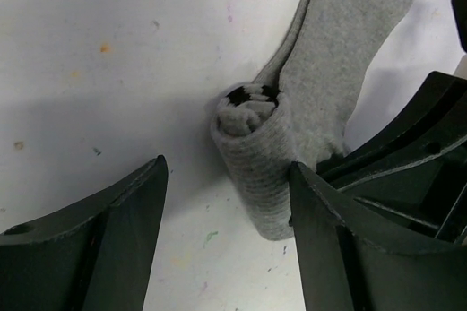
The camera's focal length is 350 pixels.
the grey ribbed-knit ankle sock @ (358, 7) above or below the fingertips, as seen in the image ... above
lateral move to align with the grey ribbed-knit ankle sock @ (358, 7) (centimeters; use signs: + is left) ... -7.5
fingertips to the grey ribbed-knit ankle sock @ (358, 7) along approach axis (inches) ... 4.2
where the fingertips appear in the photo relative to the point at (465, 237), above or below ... above
